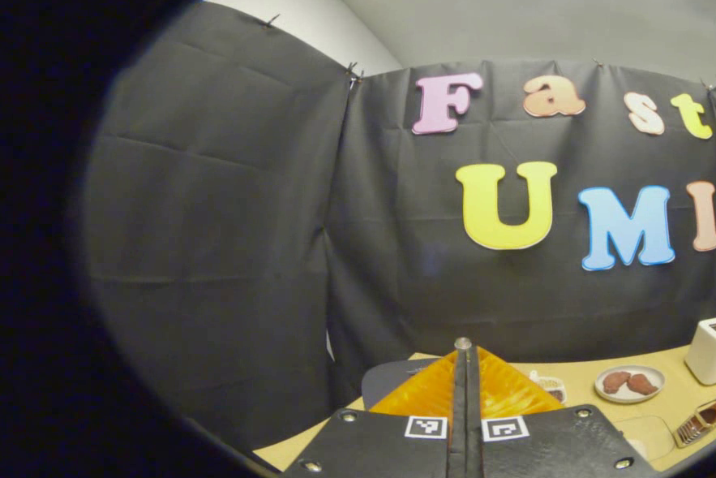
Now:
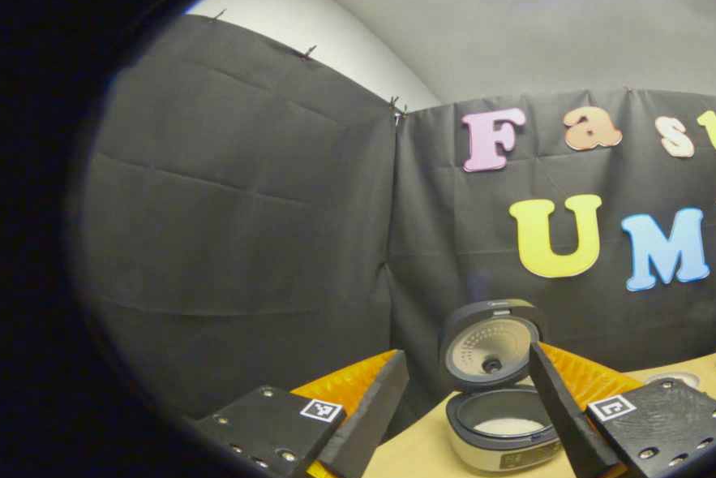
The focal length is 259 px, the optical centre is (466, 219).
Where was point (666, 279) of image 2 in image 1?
[627, 260]
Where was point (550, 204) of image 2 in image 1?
[500, 170]
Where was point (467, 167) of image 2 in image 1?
[415, 129]
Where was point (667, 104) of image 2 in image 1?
[640, 82]
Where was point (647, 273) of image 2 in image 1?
[605, 251]
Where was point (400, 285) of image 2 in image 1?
[339, 254]
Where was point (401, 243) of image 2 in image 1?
[341, 210]
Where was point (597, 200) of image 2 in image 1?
[552, 168]
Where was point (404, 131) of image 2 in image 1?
[356, 95]
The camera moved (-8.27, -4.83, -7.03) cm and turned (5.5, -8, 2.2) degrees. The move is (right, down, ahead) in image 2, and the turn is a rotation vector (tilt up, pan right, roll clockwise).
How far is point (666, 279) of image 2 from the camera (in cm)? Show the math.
Same point in image 1: (627, 260)
Lens distortion: too large to triangulate
Estimated depth ~ 70.2 cm
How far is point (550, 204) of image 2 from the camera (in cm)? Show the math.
Same point in image 1: (500, 170)
Lens distortion: too large to triangulate
Estimated depth ~ 92.7 cm
